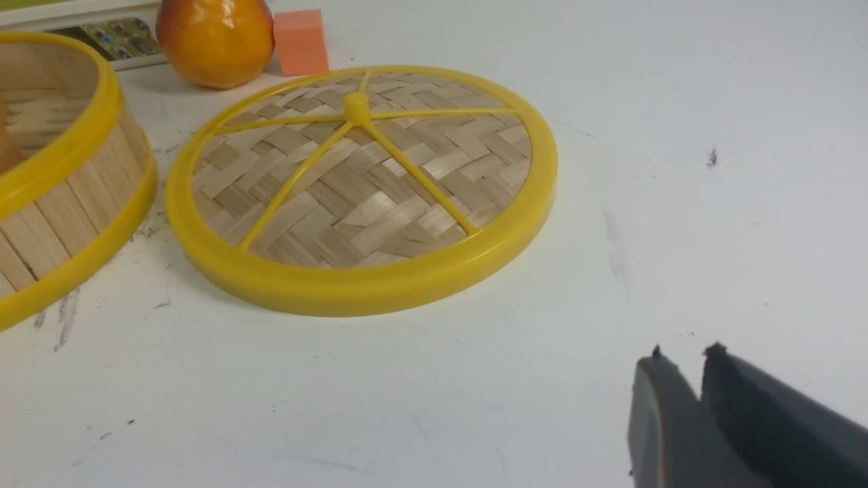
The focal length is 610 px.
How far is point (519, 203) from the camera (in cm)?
31.2
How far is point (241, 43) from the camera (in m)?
0.436
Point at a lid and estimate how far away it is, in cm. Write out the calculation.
Location: (359, 190)
Edges: (167, 208), (556, 174)
Size in the image = sqrt((556 - 167)^2 + (208 - 174)^2) = 390 px
Real size ≈ 21.1 cm
Depth = focal length * real size / size in the image = 610 * 21.1 / 390 = 33.0 cm
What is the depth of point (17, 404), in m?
0.268
